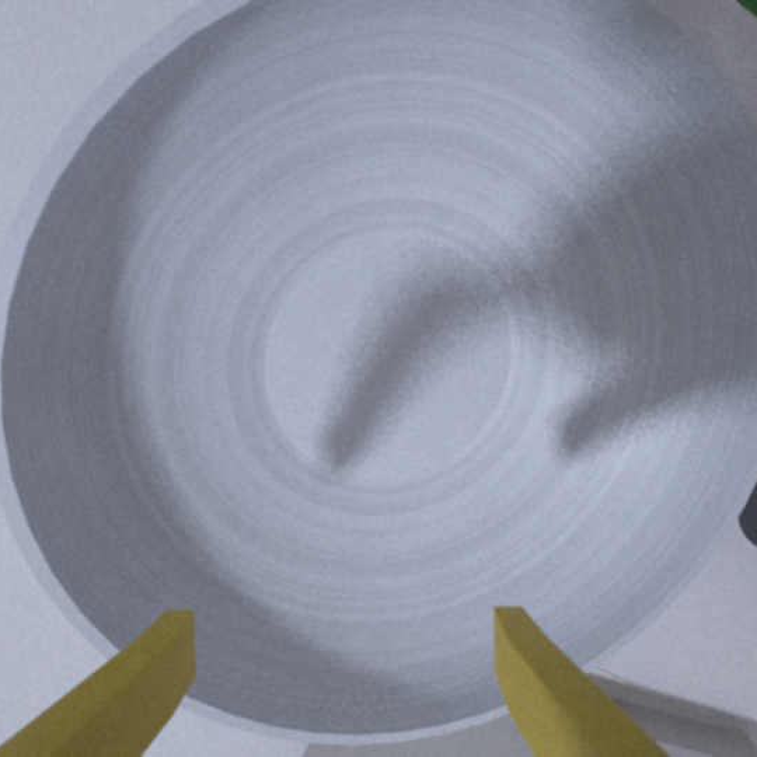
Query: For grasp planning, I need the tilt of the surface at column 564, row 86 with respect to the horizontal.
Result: About 45 degrees.
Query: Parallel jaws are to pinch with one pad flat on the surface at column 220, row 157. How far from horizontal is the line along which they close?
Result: About 56 degrees.
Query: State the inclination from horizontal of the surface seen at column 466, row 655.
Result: About 59 degrees.
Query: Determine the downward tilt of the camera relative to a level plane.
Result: About 67 degrees.
